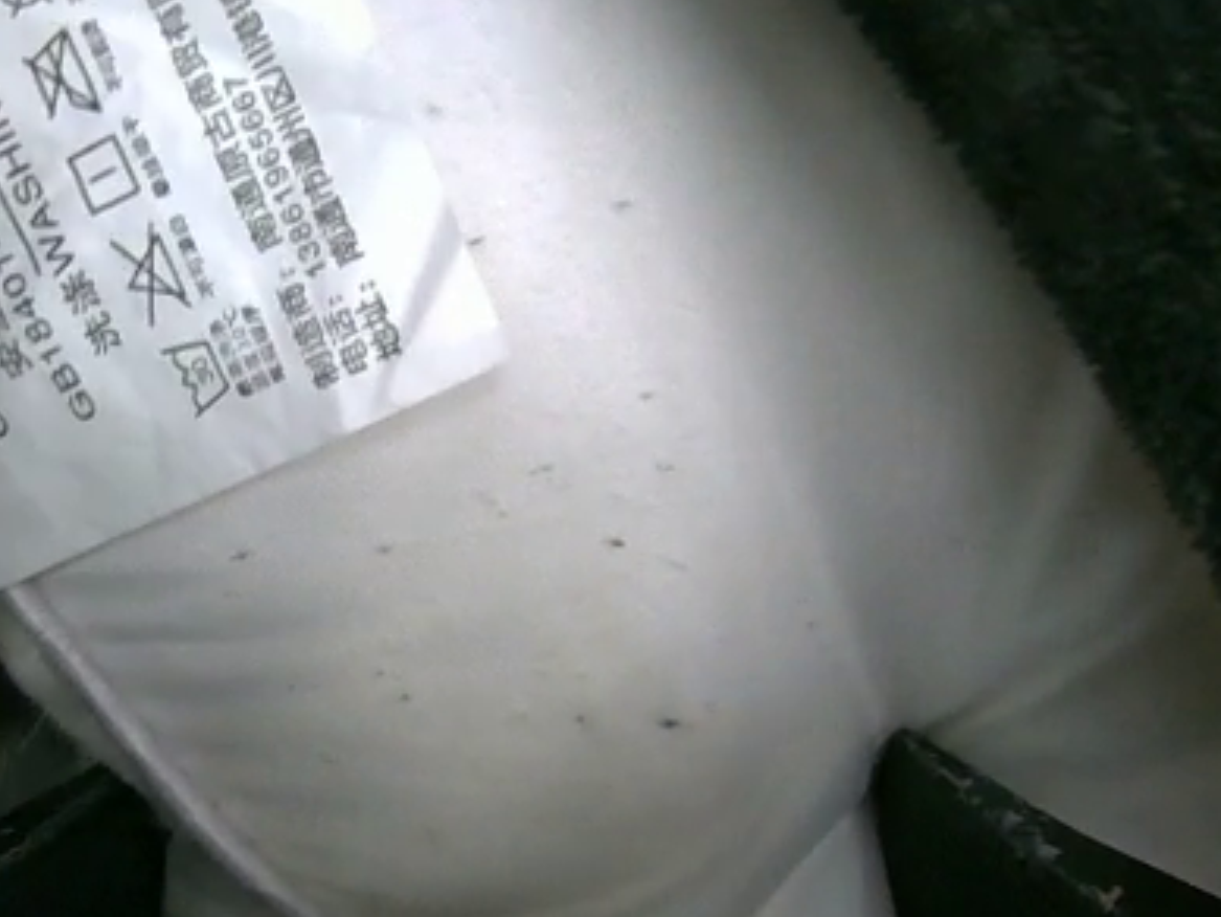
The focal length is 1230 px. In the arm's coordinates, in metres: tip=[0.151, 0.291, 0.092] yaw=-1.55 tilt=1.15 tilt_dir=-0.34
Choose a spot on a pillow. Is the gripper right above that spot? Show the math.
Pillow: pixel (626, 648)
Going straight down, the gripper lands at: (530, 761)
Offset right in the image ≈ -0.014 m (measured parallel to the ground, though from here the point appears right of the landing spot)
Offset up in the image ≈ 0.010 m
Image right, in the arm's axes = (cos(yaw), sin(yaw)) = (cos(-1.55), sin(-1.55)) = (0.021, -1.000)
Image up, in the arm's axes = (-sin(yaw), cos(yaw)) = (1.000, 0.021)
Move = offset right × image right + offset up × image up = -0.014 × (0.021, -1.000) + 0.010 × (1.000, 0.021) = (0.010, 0.014) m
Goal = tip + move = (0.151, 0.291) + (0.010, 0.014) = (0.161, 0.305) m
Distance to move = √(0.010² + 0.014²) = 0.017 m
Lined up (within 0.02 m)? 0.017 < 0.02, so yes
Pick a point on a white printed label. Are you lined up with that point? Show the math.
White printed label: pixel (32, 243)
Going straight down, the gripper lands at: (530, 761)
Offset right in the image ≈ -0.064 m
Offset up in the image ≈ 0.043 m
Image right, in the arm's axes = (cos(yaw), sin(yaw)) = (cos(-1.55), sin(-1.55)) = (0.021, -1.000)
Image up, in the arm's axes = (-sin(yaw), cos(yaw)) = (1.000, 0.021)
Move = offset right × image right + offset up × image up = -0.064 × (0.021, -1.000) + 0.043 × (1.000, 0.021) = (0.042, 0.065) m
Goal = tip + move = (0.151, 0.291) + (0.042, 0.065) = (0.193, 0.356) m
Distance to move = √(0.042² + 0.065²) = 0.077 m
Lined up (within 0.02 m)? 0.077 ≥ 0.02, so no
